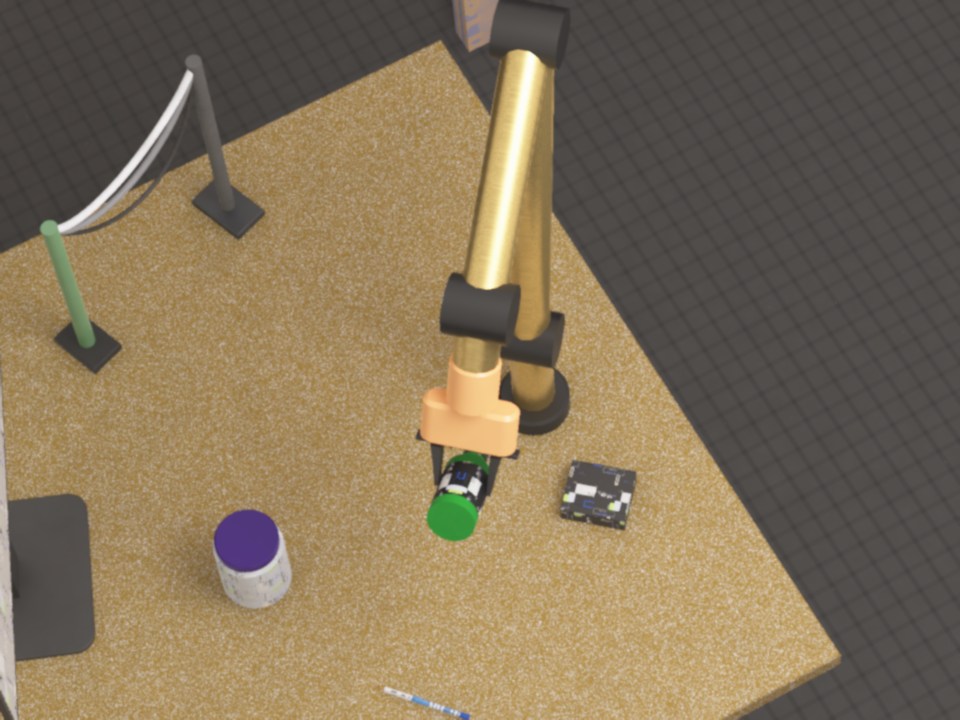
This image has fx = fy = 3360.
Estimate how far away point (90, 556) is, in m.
4.24
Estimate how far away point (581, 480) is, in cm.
422.2
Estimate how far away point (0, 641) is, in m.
3.93
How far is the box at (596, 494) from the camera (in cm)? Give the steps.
Real span ≈ 8.4 cm
Opposite edges: (565, 488), (631, 501)
Apparent span = sqrt((631 - 565)^2 + (501 - 488)^2) = 67 px
Depth = focal length * real span / apparent span = 3360 * 8.4 / 67 = 421.3 cm
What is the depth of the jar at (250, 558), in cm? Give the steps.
Real span ≈ 8.4 cm
Opposite edges: (218, 567), (285, 549)
Apparent span = sqrt((285 - 218)^2 + (567 - 549)^2) = 69 px
Depth = focal length * real span / apparent span = 3360 * 8.4 / 69 = 409.0 cm
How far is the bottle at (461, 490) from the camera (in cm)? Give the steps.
Real span ≈ 11.1 cm
Opposite edges: (444, 538), (476, 452)
Apparent span = sqrt((476 - 444)^2 + (538 - 452)^2) = 92 px
Depth = focal length * real span / apparent span = 3360 * 11.1 / 92 = 405.4 cm
